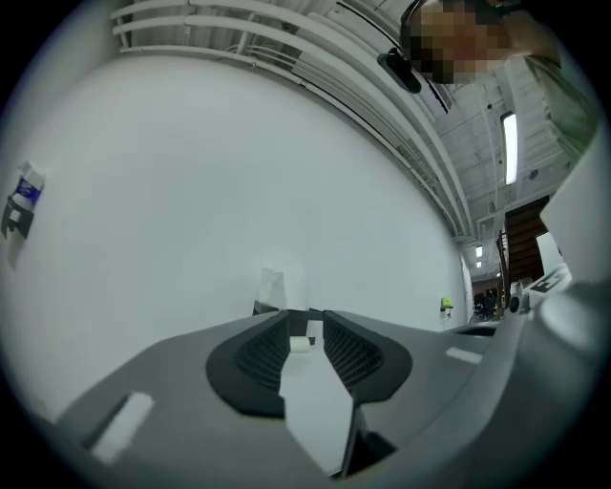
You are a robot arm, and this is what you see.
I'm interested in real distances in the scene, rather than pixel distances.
pixel <200, 300> → pixel <216, 244> length - 0.152 m
pixel <297, 227> → pixel <198, 304> length - 0.370 m
pixel <210, 313> → pixel <313, 161> length - 0.702 m
measured depth of pixel <313, 161> - 0.623 m
